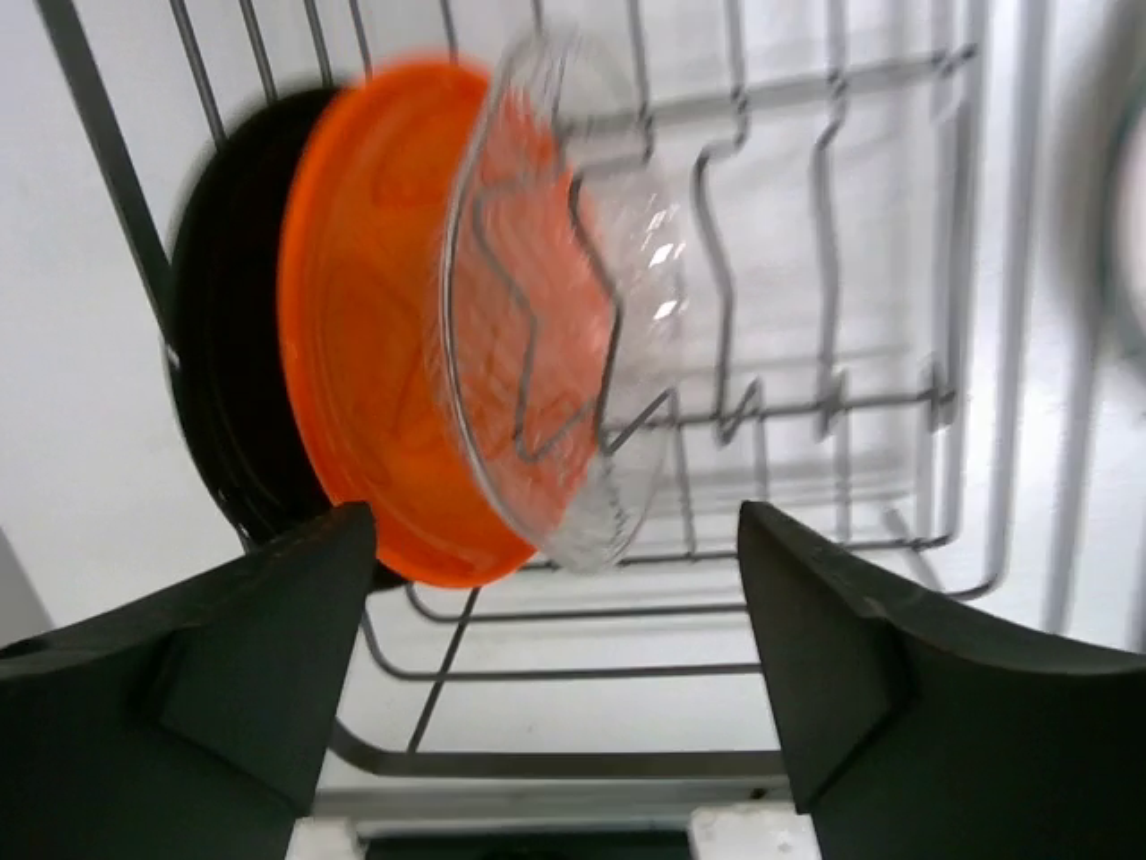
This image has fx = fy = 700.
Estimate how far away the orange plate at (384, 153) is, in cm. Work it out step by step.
True size ≈ 12.1 cm
Edges: (372, 79), (419, 579)
Size in the image = sqrt((419 - 372)^2 + (579 - 79)^2) = 502 px
Depth = focal length * true size / size in the image = 700 * 12.1 / 502 = 16.9 cm
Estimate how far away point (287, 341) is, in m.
0.148
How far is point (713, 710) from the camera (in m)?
0.345
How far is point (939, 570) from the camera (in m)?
0.299
